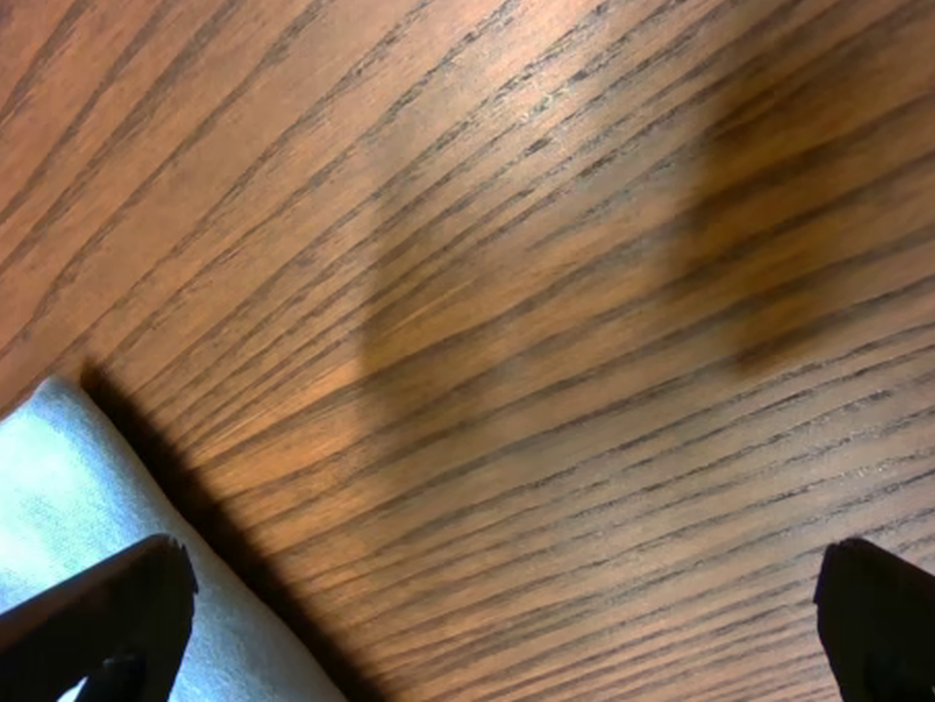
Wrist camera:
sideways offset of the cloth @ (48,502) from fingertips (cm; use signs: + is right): -10.2
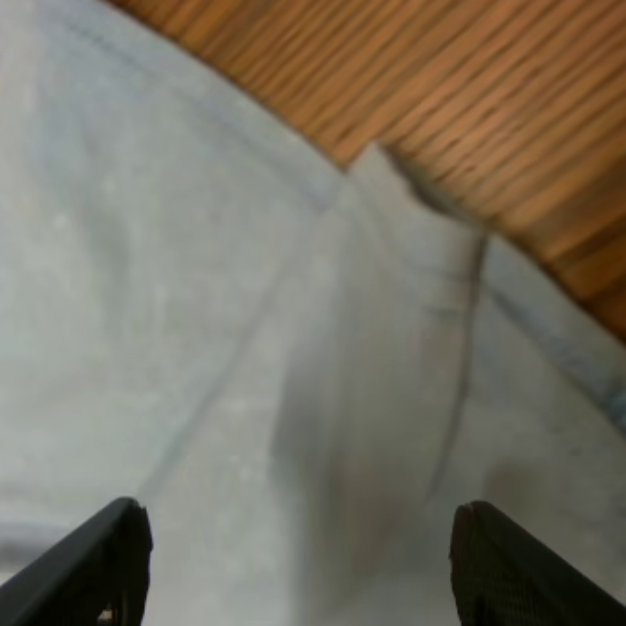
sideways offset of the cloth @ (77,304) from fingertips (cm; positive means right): -6.5
